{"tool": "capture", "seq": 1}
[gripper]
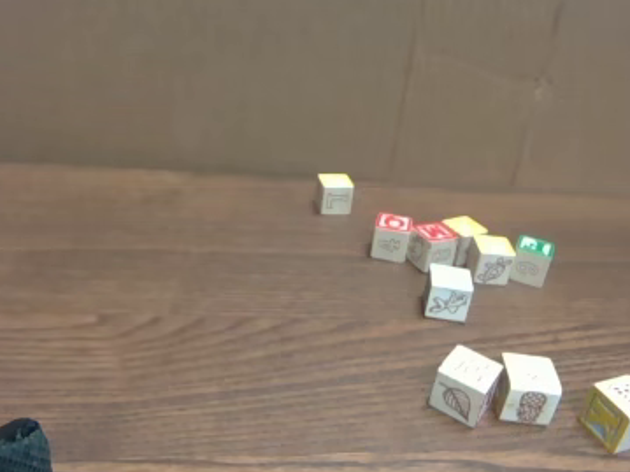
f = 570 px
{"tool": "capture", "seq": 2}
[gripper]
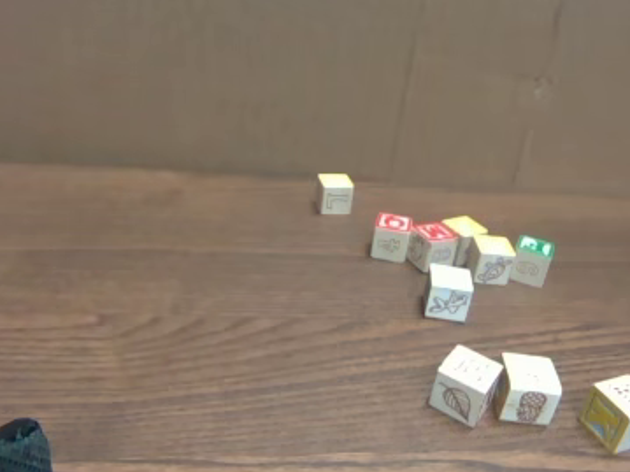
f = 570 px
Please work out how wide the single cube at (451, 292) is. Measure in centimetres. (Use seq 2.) Around 3.2 cm, I'd say.
